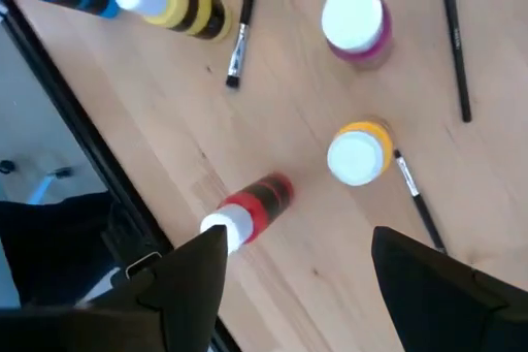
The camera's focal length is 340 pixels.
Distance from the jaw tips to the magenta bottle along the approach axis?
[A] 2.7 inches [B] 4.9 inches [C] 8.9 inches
A
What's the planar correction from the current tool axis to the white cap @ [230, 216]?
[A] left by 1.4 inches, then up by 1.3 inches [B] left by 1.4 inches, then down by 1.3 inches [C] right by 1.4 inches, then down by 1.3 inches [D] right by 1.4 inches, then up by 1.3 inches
B
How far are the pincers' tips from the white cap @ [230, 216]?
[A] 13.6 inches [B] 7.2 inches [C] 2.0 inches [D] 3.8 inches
D
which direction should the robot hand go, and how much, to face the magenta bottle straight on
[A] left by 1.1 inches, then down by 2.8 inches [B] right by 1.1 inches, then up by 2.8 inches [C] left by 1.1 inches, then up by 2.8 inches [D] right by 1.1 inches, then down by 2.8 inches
B
